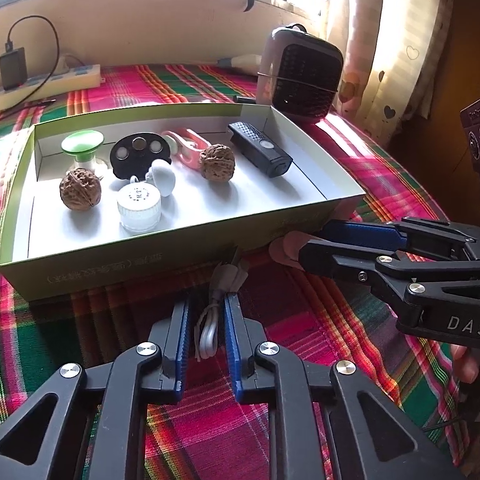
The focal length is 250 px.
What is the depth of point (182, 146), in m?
0.196
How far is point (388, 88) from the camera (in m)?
0.572
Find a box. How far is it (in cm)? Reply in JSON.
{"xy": [202, 207], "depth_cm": 17.4}
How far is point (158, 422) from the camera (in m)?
0.089
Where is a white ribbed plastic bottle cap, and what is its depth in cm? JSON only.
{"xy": [139, 199], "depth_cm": 14.3}
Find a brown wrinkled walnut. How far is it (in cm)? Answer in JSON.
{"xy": [80, 188], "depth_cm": 13.9}
